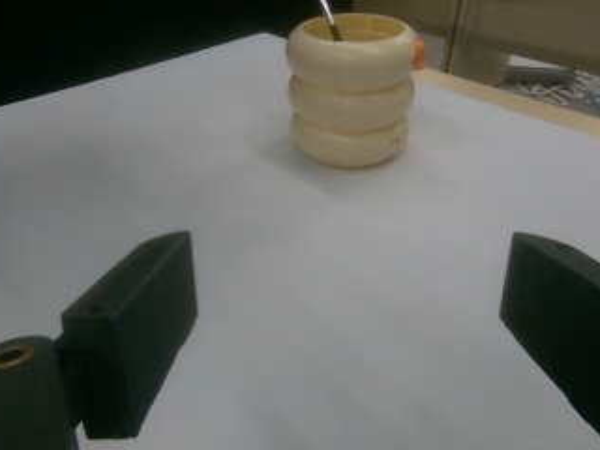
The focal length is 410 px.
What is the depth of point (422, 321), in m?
0.226
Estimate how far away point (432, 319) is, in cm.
22.6
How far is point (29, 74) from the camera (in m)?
0.609
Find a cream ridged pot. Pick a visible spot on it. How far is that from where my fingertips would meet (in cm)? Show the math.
Where the fingertips would meet: at (342, 248), depth: about 11.2 cm
Cream ridged pot: at (351, 83), depth: about 28.7 cm
Ahead = object depth - fingertip depth = 28.7 - 11.2 = 17.5 cm
Right of the fingertips: about 2.0 cm
Down from the fingertips: about -10.6 cm
Straight-line distance = sqrt(ahead^2 + right^2 + down^2) = sqrt(17.5^2 + 2.0^2 + (-10.6)^2) = 20.6 cm
